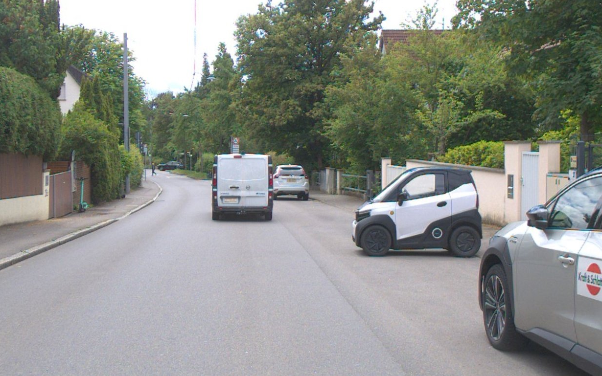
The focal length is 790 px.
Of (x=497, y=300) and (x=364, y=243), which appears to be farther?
(x=364, y=243)

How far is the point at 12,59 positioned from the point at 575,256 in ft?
59.9

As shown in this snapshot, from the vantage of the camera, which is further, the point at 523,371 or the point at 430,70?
the point at 430,70

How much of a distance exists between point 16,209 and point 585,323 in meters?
16.9

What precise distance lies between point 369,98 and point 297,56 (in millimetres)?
15862

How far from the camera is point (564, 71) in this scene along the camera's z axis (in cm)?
1868

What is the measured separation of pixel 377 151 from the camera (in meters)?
37.4

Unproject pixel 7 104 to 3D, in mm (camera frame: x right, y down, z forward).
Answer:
(-6201, -1680, 16303)

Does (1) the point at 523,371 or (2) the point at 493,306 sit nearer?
(1) the point at 523,371

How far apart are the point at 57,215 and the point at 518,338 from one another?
1997 cm

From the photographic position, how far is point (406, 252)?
1505 cm

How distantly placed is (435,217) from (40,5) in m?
13.4

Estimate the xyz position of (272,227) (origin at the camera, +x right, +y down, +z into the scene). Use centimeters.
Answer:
(-76, 99, 2098)

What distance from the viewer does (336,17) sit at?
5049cm

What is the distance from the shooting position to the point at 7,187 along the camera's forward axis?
62.3 ft

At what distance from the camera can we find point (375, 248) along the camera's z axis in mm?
14364

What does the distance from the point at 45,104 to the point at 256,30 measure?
32.5 m

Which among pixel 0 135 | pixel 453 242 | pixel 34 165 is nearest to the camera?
pixel 453 242

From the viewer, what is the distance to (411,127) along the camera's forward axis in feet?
113

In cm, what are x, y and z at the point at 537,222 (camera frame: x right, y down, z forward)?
(182, 25, 626)

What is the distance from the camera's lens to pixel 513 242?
7.01 meters

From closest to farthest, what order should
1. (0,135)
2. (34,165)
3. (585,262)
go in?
(585,262) < (0,135) < (34,165)

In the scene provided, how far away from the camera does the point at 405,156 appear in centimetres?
3392
